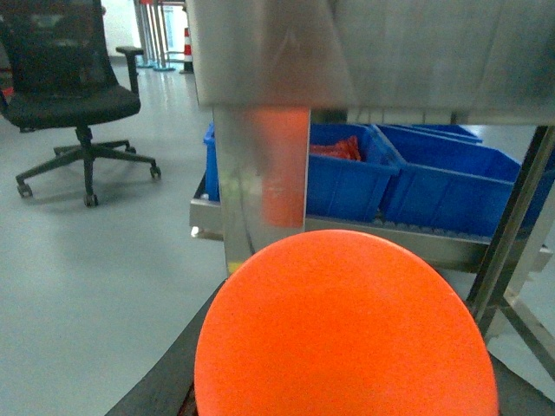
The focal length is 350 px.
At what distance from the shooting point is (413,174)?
0.86 m

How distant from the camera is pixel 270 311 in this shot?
0.07 meters

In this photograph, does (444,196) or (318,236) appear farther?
(444,196)

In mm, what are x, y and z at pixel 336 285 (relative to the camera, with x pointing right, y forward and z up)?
(10, 67, -13)

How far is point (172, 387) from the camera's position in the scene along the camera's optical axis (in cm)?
6.6

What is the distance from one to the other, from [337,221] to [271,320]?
0.83 metres

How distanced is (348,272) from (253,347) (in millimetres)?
23

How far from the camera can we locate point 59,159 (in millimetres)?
1681

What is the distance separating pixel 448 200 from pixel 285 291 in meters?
0.95

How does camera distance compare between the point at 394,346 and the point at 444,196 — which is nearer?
the point at 394,346

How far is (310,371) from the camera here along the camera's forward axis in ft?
0.20

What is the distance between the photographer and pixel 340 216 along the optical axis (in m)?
0.93

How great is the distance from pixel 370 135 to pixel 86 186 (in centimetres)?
125.6

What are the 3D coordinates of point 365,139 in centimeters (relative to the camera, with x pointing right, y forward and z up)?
(25.9, 110.5, 24.2)

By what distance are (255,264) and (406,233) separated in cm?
89.1

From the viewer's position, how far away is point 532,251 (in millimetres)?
788

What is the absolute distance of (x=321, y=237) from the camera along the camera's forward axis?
0.230 feet

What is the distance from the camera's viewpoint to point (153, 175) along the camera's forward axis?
1842 millimetres

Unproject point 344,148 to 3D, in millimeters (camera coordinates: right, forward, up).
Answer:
(190, 1089, 208)

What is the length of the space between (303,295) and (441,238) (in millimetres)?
937

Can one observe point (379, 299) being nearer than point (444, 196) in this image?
Yes
